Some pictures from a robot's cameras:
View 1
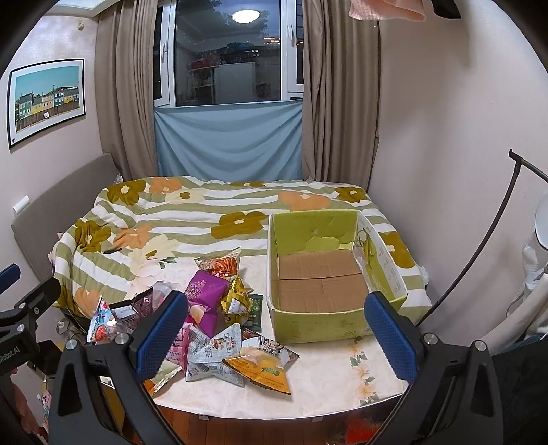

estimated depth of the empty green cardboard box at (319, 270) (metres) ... 0.53
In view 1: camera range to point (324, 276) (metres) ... 0.52
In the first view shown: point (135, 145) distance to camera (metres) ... 1.28
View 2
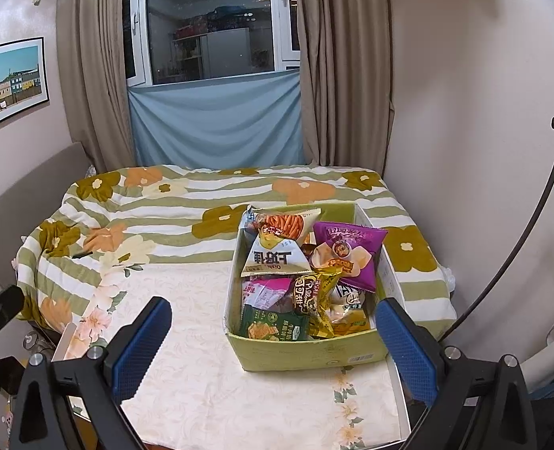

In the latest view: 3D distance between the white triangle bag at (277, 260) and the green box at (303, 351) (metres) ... 0.14
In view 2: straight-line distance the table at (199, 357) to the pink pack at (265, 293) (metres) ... 0.18
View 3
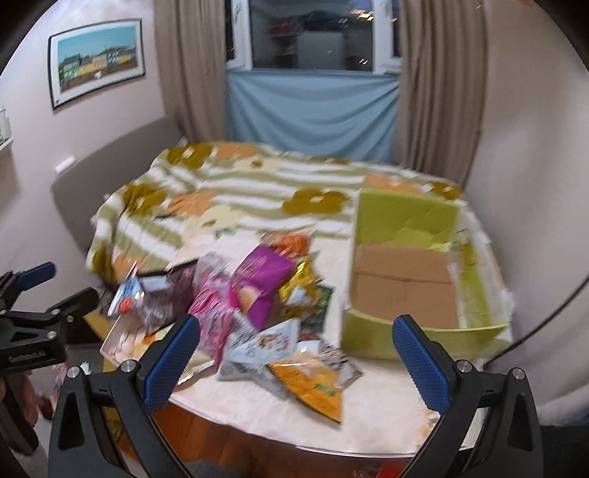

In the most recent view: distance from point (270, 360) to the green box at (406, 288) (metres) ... 0.29
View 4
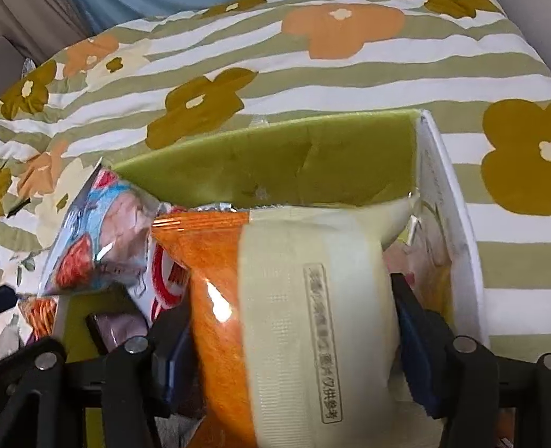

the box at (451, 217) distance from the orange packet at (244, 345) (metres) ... 0.12
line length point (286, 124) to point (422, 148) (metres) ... 0.09
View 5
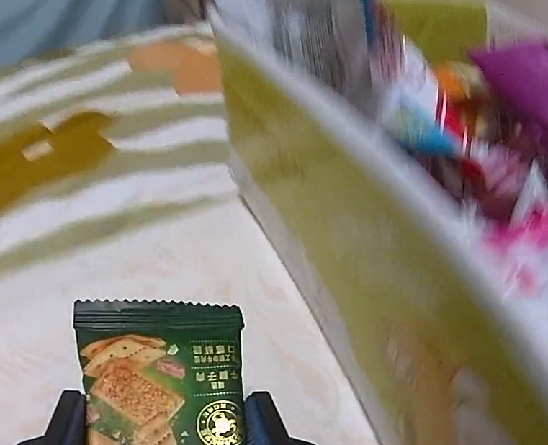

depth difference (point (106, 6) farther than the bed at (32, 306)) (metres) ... 1.02
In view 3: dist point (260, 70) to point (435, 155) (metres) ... 1.37
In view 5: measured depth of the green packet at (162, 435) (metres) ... 0.10
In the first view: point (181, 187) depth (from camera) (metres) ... 1.35
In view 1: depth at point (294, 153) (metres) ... 1.63
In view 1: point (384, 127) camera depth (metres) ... 1.20
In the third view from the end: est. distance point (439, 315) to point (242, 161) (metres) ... 1.24
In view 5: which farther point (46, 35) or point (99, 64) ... point (46, 35)
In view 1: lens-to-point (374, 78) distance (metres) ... 1.08
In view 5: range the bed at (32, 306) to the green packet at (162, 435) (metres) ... 0.17
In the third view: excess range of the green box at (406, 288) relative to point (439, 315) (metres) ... 0.06
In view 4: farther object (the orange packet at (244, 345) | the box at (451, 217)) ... box
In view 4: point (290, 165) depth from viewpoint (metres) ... 0.23
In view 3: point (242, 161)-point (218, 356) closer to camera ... point (218, 356)
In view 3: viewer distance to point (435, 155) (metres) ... 1.29
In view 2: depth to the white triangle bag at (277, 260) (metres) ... 0.36
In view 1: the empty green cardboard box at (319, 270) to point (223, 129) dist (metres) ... 1.44
